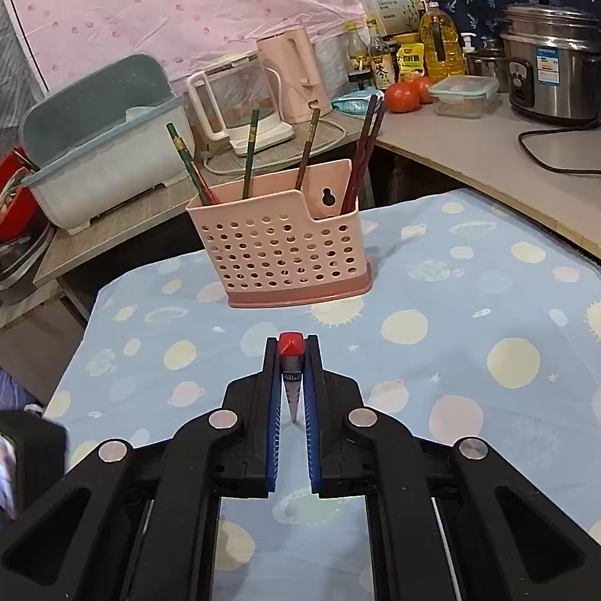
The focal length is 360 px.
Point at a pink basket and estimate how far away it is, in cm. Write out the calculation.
Pixel: (279, 247)
Opposite edges: (208, 253), (361, 225)
Span in pixels = sqrt((361 - 208)**2 + (253 - 225)**2) = 156 px
Actual span ~ 18.2 cm
Depth = focal length * actual span / span in pixels = 360 * 18.2 / 156 = 42.0 cm
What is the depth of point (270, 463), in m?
0.069
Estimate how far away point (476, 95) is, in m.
0.641
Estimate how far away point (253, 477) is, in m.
0.064
